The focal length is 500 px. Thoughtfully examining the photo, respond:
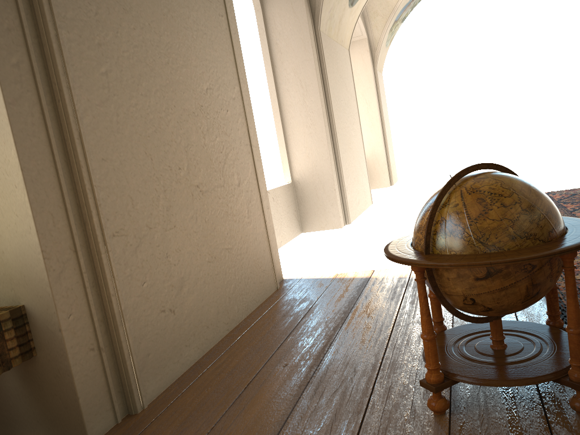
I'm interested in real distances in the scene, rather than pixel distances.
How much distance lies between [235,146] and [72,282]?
300 centimetres

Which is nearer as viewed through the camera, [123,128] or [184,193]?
[123,128]

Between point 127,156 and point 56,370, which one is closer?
point 56,370

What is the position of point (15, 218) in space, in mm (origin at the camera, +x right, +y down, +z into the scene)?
(-1772, -56, 3242)

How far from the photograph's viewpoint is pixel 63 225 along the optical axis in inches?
135

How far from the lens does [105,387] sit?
11.8 feet

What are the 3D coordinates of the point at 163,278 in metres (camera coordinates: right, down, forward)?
(-1.08, 0.44, 4.28)

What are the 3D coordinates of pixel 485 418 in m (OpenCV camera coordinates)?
(1.14, 1.11, 2.93)

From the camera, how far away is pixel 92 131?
3672 millimetres

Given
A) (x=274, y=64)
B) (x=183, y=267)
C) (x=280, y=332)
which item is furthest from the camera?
(x=274, y=64)

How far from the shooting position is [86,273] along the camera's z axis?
3574mm

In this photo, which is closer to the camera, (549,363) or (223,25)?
(549,363)

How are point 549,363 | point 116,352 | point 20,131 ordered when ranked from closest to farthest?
1. point 549,363
2. point 20,131
3. point 116,352

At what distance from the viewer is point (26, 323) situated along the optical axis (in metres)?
3.37

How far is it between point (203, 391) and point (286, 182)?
728cm

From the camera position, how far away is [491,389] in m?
3.22

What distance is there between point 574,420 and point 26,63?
3958 millimetres

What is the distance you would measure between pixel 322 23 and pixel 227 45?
17.4 feet

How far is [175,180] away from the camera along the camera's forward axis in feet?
15.2

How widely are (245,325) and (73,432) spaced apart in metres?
2.23

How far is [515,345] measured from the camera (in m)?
3.26

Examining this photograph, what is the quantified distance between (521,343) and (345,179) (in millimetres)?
8129

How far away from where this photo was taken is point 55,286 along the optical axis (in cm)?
330
